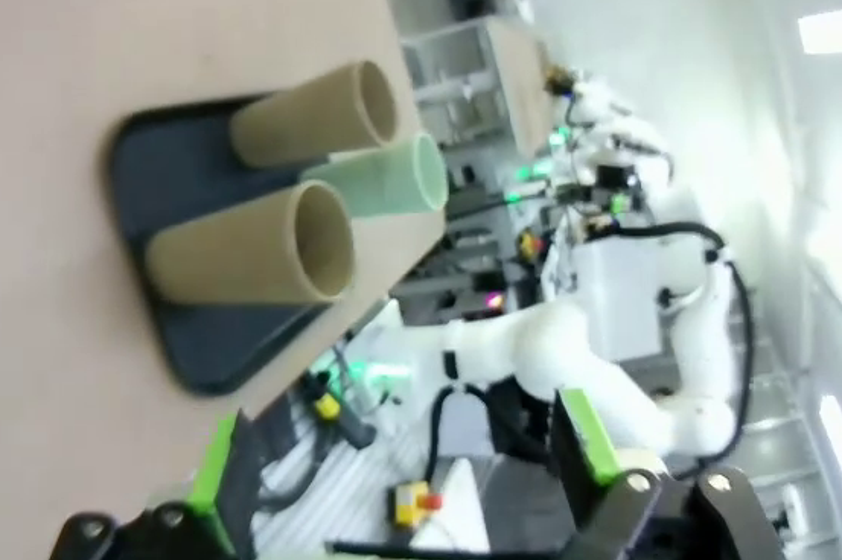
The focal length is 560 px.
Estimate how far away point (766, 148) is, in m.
3.585
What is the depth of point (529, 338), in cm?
85.5
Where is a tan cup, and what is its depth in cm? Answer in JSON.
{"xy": [280, 247], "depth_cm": 36.2}
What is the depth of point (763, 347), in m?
3.616
